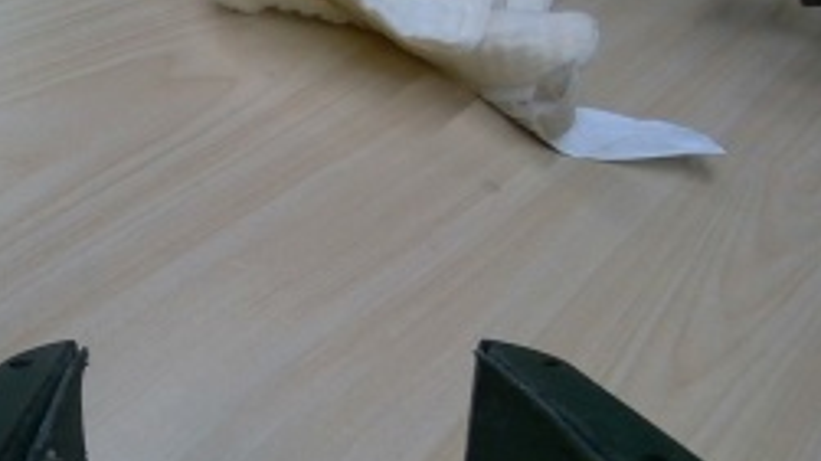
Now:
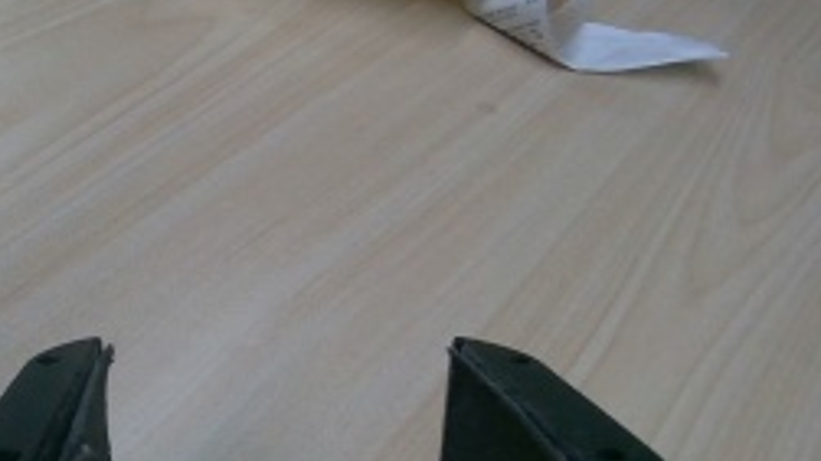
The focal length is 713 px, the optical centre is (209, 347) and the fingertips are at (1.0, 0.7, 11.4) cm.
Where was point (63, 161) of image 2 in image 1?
[82, 209]
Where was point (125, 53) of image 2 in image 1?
[149, 107]
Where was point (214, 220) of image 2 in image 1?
[223, 279]
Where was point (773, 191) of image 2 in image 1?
[759, 286]
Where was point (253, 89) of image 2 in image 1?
[268, 152]
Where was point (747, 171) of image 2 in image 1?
[735, 265]
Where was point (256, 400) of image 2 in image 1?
[254, 460]
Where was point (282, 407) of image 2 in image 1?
out of view
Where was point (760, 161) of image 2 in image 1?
[747, 257]
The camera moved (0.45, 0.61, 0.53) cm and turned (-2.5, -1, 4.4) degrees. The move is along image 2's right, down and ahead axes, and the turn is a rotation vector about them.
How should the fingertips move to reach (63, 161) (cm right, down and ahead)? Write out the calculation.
Same point in image 1: (82, 209)
Lens distortion: small
Corrected for the turn = (82, 209) rotated by (2.5, 1, -4.4) degrees = (82, 187)
Parallax in y = 187 − 161 = 26 px
Pixels from centre = 187 − 347 = -160 px
Depth = (focal length × move down − pixels from centre × move ahead) / parallax = (713 × 0.61 − (-160) × 0.53) / 26 = (434.93 − (-84.8)) / 26 = 519.73 / 26 = 20.0 cm
Right of the camera = (x − centre x) × depth / focal length = (63 − 209) × 20.0 / 713 = -4.1 cm
Down from the camera = (y − centre y) × depth / focal length = (161 − 347) × 20.0 / 713 = -5.2 cm
From the fingertips = (right, down, depth) − fingertips = (-4.1, -5.2, 20.0) − (1.0, 0.7, 11.4) = (-5.1, -5.9, 8.6) cm
Between the fingers? no
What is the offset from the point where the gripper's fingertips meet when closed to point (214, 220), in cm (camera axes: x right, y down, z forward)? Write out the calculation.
Same point in image 1: (223, 279)
Lens distortion: small
Corrected for the turn = (223, 279) rotated by (2.5, 1, -4.4) degrees = (229, 246)
Parallax in y = 246 − 220 = 26 px
Pixels from centre = 246 − 347 = -101 px
Depth = (focal length × move down − pixels from centre × move ahead) / parallax = (713 × 0.61 − (-101) × 0.53) / 26 = (434.93 − (-53.53)) / 26 = 488.46 / 26 = 18.8 cm
Right of the camera = (x − centre x) × depth / focal length = (214 − 209) × 18.8 / 713 = 0.1 cm
Down from the camera = (y − centre y) × depth / focal length = (220 − 347) × 18.8 / 713 = -3.3 cm
From the fingertips = (right, down, depth) − fingertips = (0.1, -3.3, 18.8) − (1.0, 0.7, 11.4) = (-0.9, -4.0, 7.4) cm
Between the fingers? no
